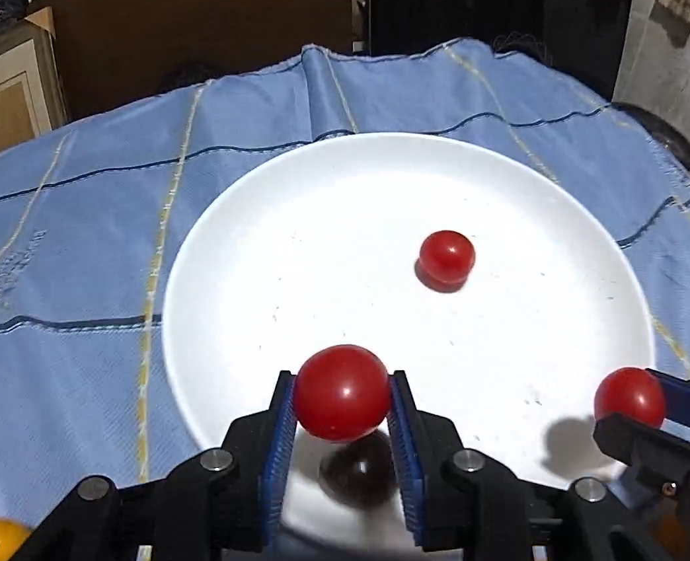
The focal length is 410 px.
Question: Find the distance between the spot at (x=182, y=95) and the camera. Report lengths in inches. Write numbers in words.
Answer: fifteen inches

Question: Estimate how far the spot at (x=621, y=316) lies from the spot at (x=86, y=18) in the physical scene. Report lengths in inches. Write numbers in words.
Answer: forty-eight inches

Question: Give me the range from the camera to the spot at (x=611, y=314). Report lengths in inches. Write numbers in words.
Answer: eight inches

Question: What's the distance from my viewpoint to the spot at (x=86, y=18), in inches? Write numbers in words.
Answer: twenty-nine inches

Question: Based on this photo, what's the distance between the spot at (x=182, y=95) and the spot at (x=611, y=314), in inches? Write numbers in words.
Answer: seventeen inches

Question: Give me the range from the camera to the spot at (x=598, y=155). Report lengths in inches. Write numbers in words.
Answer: thirteen inches

